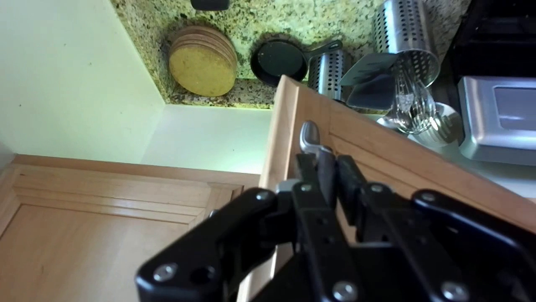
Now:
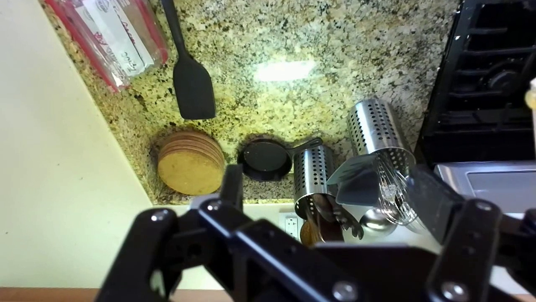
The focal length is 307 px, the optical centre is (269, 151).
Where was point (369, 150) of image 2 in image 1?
[391, 52]
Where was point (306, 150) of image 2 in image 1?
[324, 54]
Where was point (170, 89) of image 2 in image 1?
out of view
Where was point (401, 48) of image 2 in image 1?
out of view
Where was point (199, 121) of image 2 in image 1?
[211, 14]
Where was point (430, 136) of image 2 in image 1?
[463, 46]
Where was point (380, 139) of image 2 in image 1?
[405, 41]
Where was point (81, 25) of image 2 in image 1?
out of view
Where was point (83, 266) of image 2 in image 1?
[99, 149]
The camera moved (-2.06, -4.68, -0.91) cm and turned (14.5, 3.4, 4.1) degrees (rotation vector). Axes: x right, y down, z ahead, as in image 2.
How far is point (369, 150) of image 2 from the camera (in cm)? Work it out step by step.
Same point in image 1: (391, 52)
Lens distortion: small
With the camera's turn undone = (391, 52) rotated by (-14.5, -3.4, -4.1) degrees = (361, 127)
Disparity in y = 127 - 150 = -23 px
Pixels from centre = 127 - 151 = -24 px
Depth = (focal length * move down - pixels from centre * move ahead) / disparity = (307 * (-4.68) - (-24) * (-0.91)) / (-23) = (-1436.76 - 21.84) / (-23) = -1458.6 / (-23) = 63.4 cm
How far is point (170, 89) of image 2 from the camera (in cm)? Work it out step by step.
Same point in image 1: out of view, so can't triangulate
Depth by eye ≈ 76.1 cm
